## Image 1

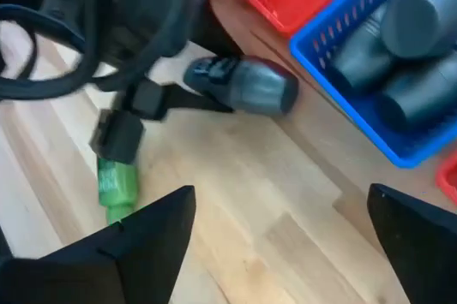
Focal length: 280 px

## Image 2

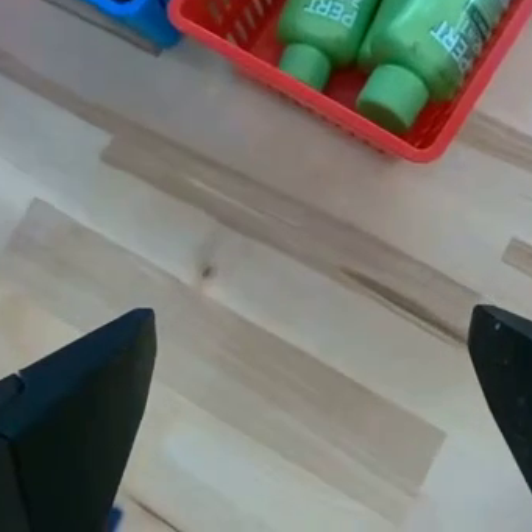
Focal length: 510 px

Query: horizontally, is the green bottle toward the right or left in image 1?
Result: Left
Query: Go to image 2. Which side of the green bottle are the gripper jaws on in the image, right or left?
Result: Left
